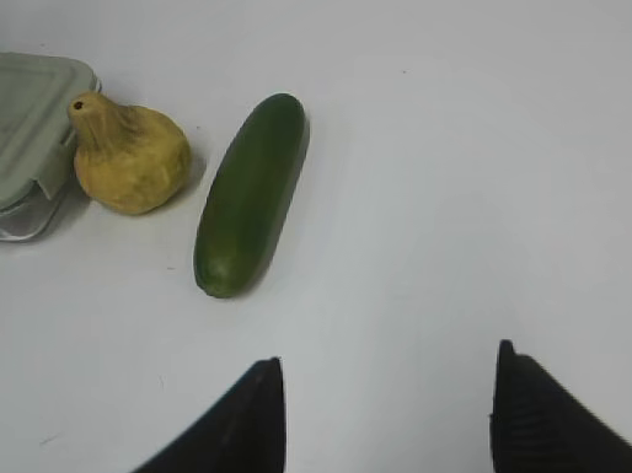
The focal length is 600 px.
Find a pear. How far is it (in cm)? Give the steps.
Location: (129, 152)
Endpoints: (108, 206), (141, 106)
Span in pixels = √((141 − 108)² + (206 − 106)²) = 105 px
True span ≈ 7.1 cm
Distance = focal length × true span ÷ span in pixels = 600 × 7.1 ÷ 105 = 40.6 cm
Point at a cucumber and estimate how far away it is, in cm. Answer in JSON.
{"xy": [252, 192], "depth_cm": 40.2}
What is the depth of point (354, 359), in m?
0.377
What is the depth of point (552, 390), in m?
0.102
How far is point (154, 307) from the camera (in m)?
0.393
